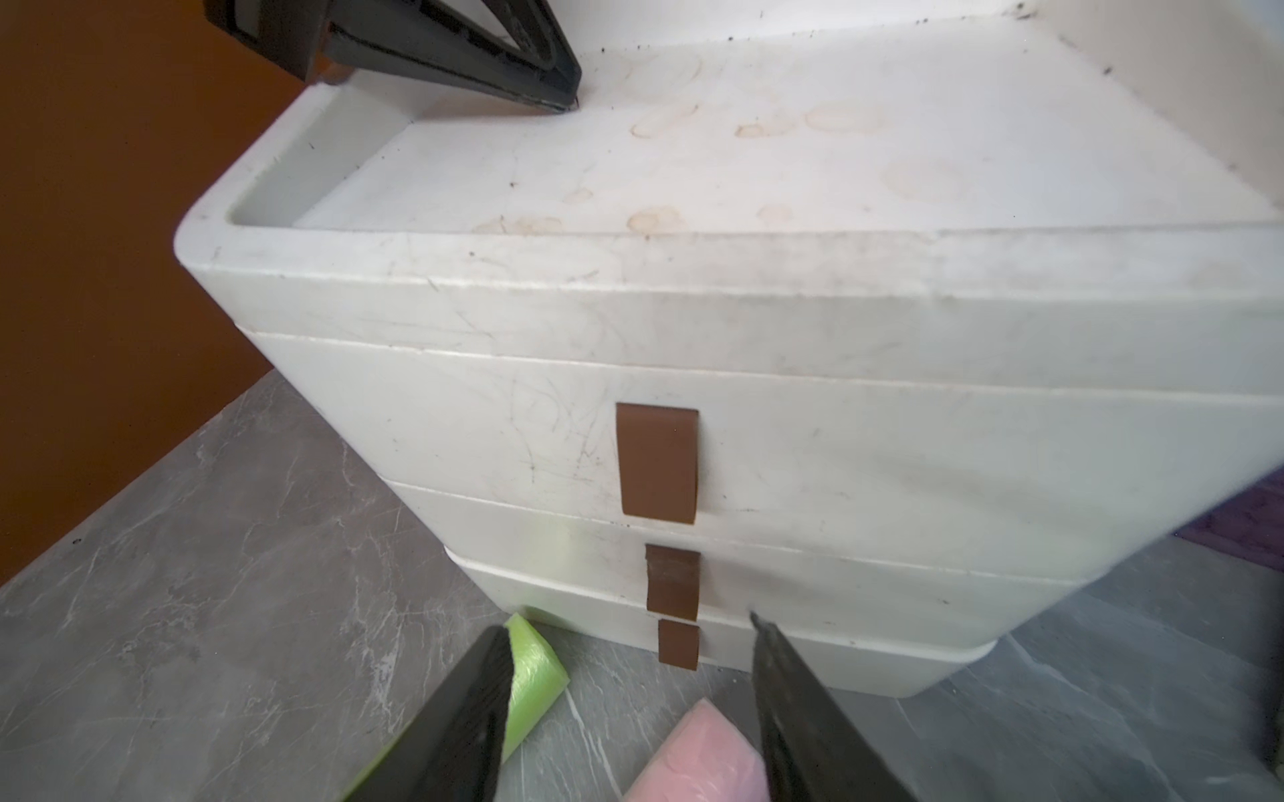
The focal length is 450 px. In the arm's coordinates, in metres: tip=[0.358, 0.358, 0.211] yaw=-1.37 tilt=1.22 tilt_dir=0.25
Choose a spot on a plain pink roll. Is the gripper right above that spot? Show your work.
Plain pink roll: pixel (706, 766)
Where the gripper would land: (676, 754)
Offset right in the image: about 0.013 m
Offset up in the image: about -0.005 m
Image right, in the arm's axes = (cos(yaw), sin(yaw)) = (cos(-1.37), sin(-1.37)) = (0.199, -0.980)
Image up, in the arm's axes = (-sin(yaw), cos(yaw)) = (0.980, 0.199)
Move = offset right * image right + offset up * image up = 0.013 * (0.199, -0.980) + (-0.005) * (0.980, 0.199) = (-0.002, -0.014) m
Goal = tip + move = (0.358, 0.358) + (-0.002, -0.014) = (0.356, 0.344) m
Length of the move = sqrt((-0.002)^2 + (-0.014)^2) = 0.014 m
Lined up (within 0.02 m)? 0.014 < 0.02, so yes
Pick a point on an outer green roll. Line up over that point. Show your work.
Outer green roll: pixel (542, 680)
Where the gripper would land: (676, 754)
Offset right in the image: about -0.068 m
Offset up in the image: about 0.030 m
Image right, in the arm's axes = (cos(yaw), sin(yaw)) = (cos(-1.37), sin(-1.37)) = (0.199, -0.980)
Image up, in the arm's axes = (-sin(yaw), cos(yaw)) = (0.980, 0.199)
Move = offset right * image right + offset up * image up = -0.068 * (0.199, -0.980) + 0.030 * (0.980, 0.199) = (0.016, 0.073) m
Goal = tip + move = (0.358, 0.358) + (0.016, 0.073) = (0.374, 0.431) m
Length of the move = sqrt(0.016^2 + 0.073^2) = 0.075 m
Already lined up (within 0.02 m)? 0.075 >= 0.02, so no
